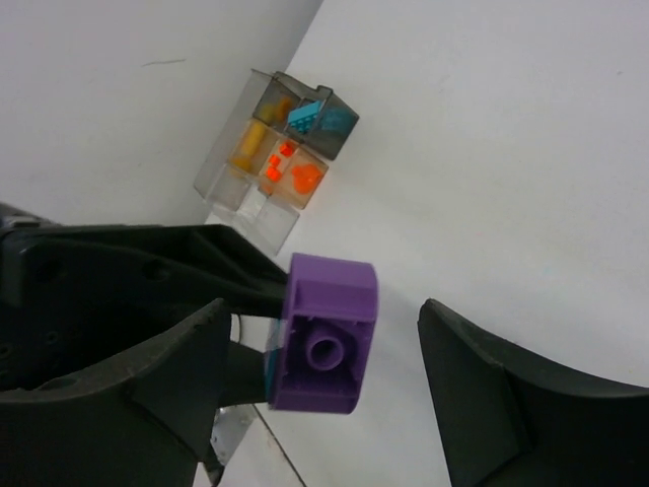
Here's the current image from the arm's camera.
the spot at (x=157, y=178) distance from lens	772 millimeters.
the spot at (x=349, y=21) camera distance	637 millimeters.
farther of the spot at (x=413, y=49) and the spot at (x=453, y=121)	The spot at (x=413, y=49).
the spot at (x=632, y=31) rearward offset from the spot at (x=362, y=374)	194 millimeters.
